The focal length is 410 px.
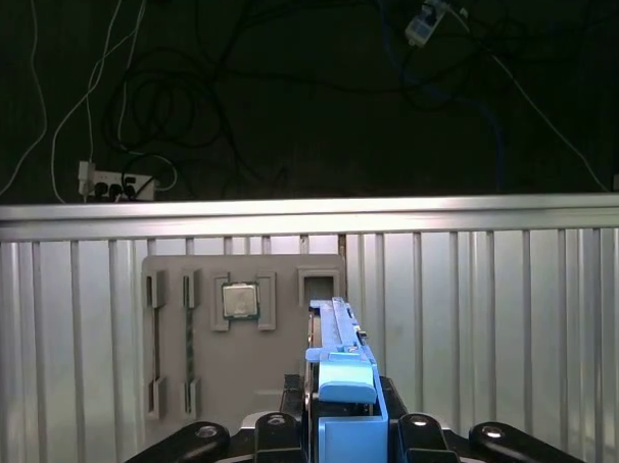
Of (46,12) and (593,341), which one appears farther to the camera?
(46,12)

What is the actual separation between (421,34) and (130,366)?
1236 mm

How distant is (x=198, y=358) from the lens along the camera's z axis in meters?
0.413

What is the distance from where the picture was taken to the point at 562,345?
0.429 meters

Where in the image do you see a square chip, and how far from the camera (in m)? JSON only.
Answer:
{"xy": [239, 302], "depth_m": 0.403}

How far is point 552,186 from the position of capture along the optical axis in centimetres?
125.5

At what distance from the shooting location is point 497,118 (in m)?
1.252

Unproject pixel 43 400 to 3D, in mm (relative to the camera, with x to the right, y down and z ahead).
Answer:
(-278, 177, 421)

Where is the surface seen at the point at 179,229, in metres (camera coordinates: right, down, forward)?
(-0.136, -0.002, 0.423)

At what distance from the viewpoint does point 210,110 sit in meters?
1.249

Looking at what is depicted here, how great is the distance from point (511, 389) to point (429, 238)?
187 millimetres

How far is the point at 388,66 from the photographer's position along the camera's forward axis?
1.246m

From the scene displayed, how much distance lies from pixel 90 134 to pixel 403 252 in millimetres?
1184

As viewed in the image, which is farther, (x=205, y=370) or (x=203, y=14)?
(x=203, y=14)

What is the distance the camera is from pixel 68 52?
126.0 centimetres

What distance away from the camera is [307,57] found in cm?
124.4

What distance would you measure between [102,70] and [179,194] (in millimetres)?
452

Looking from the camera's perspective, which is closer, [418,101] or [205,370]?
[205,370]

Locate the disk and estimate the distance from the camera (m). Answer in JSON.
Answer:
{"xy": [346, 378], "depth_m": 0.125}
